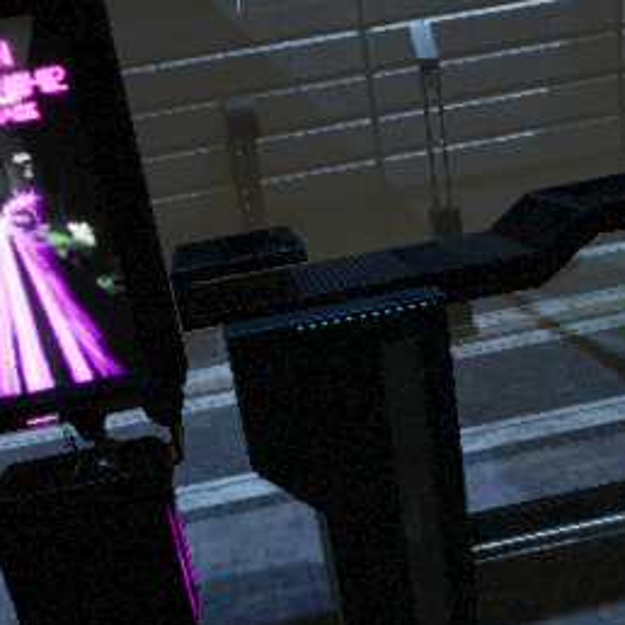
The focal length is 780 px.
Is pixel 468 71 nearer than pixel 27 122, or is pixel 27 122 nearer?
pixel 27 122

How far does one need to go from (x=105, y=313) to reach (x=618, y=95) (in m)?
16.5

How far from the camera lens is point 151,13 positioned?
56.8 feet

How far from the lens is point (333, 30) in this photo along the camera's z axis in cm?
1809

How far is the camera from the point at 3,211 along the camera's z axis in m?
5.74

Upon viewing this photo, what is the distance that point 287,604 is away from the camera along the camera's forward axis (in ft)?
25.6

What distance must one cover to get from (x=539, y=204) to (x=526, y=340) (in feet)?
26.7

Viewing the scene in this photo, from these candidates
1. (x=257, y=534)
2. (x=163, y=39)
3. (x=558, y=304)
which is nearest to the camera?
(x=257, y=534)

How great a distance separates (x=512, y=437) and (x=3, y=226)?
24.2 ft

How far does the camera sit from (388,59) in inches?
708

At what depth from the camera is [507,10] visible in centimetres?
1808

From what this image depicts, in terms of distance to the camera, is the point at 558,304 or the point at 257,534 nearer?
the point at 257,534

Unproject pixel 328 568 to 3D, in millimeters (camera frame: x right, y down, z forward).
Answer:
(150, 2439, 7182)

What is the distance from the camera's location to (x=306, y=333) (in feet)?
17.7

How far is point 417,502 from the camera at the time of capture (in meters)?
5.91

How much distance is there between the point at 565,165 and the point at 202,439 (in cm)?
1208

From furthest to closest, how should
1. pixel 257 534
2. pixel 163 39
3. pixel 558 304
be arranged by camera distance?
1. pixel 163 39
2. pixel 558 304
3. pixel 257 534

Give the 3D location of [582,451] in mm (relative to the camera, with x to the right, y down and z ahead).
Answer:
(3480, 1823, 9897)

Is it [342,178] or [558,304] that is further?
[342,178]

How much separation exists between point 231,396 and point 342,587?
812 cm

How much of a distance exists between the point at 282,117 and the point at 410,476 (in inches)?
530

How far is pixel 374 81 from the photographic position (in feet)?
59.5

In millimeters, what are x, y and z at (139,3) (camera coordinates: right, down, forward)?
(-3733, -6582, 17222)
